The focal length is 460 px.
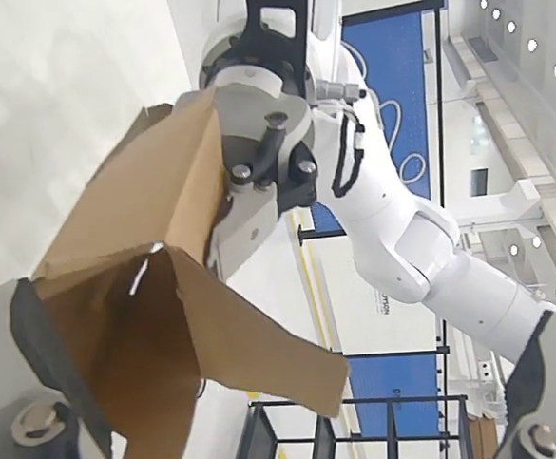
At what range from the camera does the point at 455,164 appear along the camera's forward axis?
6.358 metres

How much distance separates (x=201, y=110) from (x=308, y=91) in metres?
0.116

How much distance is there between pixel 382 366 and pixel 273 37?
384.2 centimetres

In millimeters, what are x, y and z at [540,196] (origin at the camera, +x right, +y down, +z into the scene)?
(3352, -442, 5694)

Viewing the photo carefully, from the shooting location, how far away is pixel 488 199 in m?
6.001

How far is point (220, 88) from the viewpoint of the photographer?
0.254 m

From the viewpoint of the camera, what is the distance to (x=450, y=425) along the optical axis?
3234 mm

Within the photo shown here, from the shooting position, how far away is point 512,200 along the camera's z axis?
5814 mm

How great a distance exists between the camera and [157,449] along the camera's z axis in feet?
0.551

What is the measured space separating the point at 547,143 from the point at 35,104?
6.832 meters

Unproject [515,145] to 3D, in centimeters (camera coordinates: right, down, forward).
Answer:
(323.9, -115.0, 618.2)

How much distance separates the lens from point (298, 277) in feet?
11.665

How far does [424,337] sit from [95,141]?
3.767 m

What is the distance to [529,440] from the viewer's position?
74 millimetres

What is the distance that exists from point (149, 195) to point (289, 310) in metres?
3.090

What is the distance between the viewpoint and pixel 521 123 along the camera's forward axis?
6343mm

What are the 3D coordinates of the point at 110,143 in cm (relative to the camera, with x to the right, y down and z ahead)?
(-16.3, -8.2, 46.6)

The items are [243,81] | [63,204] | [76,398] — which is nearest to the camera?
[76,398]

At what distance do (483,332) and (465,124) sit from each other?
21.411 ft

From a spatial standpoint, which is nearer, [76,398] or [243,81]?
[76,398]

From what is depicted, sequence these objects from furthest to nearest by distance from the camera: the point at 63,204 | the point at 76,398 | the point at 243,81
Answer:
the point at 63,204
the point at 243,81
the point at 76,398
